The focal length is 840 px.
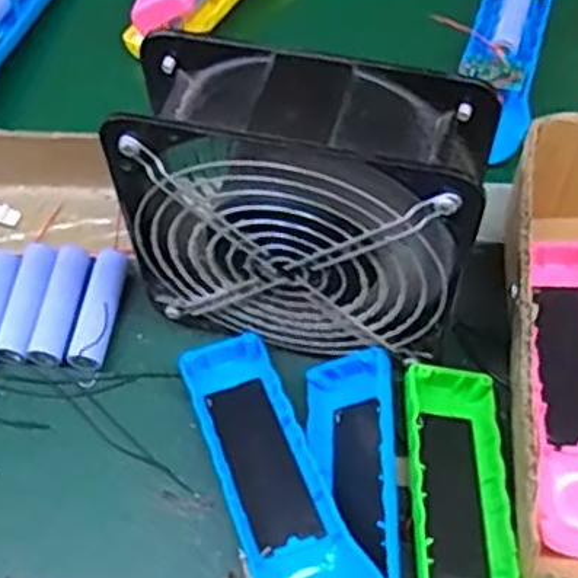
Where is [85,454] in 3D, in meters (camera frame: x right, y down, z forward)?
(-0.100, 0.081, 0.406)

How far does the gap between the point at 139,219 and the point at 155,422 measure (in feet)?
0.36

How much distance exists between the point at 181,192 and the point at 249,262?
0.153 ft

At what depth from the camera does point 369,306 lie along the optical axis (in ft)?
1.22

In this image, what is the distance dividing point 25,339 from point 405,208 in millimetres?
219

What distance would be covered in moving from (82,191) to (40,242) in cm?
4.2

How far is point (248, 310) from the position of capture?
1.304 feet

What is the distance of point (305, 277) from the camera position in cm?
36.7

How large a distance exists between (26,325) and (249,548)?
0.17 meters

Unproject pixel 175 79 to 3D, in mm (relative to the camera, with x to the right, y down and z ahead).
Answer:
(-47, -86, 350)

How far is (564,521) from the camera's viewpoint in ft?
1.17

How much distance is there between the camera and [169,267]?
1.268 feet

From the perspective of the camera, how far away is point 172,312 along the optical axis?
0.43 m

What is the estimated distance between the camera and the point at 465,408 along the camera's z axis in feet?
1.32

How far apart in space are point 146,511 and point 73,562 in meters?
0.04

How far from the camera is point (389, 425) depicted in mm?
374

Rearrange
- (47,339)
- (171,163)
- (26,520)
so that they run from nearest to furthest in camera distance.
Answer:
(171,163) → (26,520) → (47,339)

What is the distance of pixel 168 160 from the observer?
32.8 centimetres

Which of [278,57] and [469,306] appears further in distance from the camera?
[469,306]

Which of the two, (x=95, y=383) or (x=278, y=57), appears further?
(x=95, y=383)

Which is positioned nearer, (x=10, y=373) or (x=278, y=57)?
(x=278, y=57)

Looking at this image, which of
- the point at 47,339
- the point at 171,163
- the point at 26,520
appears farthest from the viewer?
the point at 47,339

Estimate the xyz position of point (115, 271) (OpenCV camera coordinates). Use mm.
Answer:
(-93, -9, 448)
